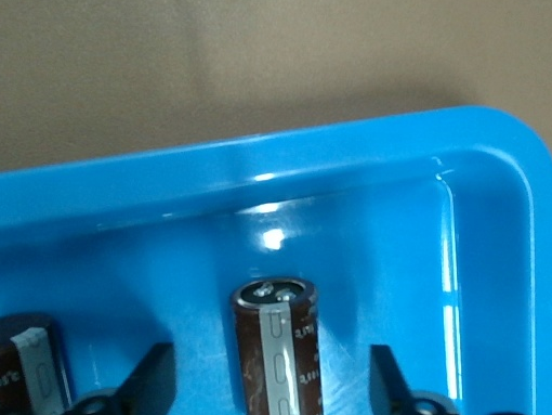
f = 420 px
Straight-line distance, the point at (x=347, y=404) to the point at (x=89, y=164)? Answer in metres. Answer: About 0.134 metres.
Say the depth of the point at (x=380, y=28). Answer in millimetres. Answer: About 149 millimetres.
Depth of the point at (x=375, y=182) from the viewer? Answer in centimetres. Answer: About 15.3 centimetres.
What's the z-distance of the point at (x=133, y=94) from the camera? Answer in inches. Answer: About 5.5 inches.
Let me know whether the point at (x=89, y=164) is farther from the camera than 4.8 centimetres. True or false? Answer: True.
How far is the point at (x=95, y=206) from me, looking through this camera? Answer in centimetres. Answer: About 11.2 centimetres.
